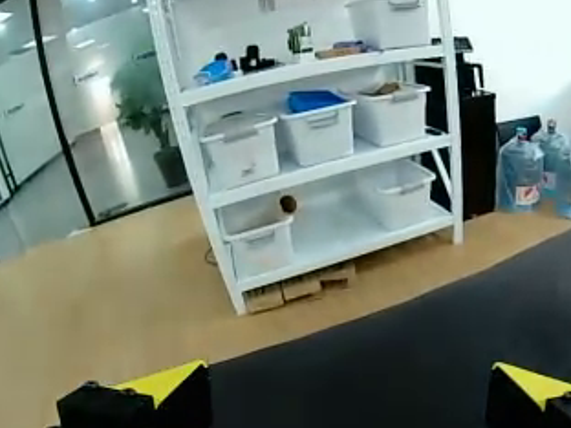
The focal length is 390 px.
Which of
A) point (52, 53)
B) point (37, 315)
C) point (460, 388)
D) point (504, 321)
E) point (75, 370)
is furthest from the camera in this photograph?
point (52, 53)

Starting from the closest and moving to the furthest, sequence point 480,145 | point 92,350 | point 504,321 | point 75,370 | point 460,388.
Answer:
1. point 460,388
2. point 504,321
3. point 75,370
4. point 92,350
5. point 480,145

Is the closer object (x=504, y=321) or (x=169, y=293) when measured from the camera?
(x=504, y=321)

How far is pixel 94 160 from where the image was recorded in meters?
2.825

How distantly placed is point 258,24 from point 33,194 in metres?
2.441

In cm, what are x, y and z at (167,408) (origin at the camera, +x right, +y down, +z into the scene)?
(-3.1, 4.8, 8.4)

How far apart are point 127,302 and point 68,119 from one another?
167.7 centimetres

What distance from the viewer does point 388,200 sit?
1.622 m

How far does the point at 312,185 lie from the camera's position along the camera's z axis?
1.926 m

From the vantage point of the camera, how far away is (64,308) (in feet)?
6.287

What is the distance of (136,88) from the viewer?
2663mm

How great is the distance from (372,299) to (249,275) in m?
0.526

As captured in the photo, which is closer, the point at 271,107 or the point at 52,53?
the point at 271,107

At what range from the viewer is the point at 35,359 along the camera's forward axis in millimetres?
1544

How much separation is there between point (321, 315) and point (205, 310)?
0.548 metres

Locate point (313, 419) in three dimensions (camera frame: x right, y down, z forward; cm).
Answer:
(2.3, 20.6, 34.8)

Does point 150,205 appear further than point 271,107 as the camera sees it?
Yes

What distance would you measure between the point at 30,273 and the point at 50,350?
109.7 centimetres

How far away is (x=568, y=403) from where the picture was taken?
6.0cm

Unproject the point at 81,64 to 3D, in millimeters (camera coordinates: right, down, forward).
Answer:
(-1595, -1125, 2497)

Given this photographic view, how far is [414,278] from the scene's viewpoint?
5.202 feet

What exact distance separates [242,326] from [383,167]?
3.243 feet

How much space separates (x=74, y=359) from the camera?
1.526 m
